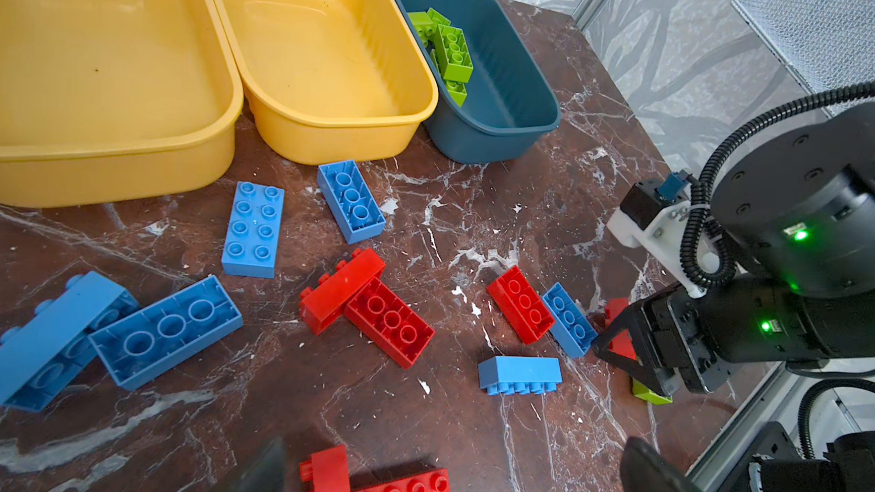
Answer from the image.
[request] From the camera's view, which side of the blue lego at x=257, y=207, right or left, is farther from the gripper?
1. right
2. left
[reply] 2
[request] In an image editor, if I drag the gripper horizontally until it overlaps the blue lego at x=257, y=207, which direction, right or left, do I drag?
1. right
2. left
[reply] 2
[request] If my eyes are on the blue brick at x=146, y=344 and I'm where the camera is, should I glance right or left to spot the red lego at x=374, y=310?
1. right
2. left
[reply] 1
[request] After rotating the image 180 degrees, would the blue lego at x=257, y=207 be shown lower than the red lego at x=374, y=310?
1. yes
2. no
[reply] 1
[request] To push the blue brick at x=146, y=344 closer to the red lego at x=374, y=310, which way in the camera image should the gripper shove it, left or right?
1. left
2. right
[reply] 2
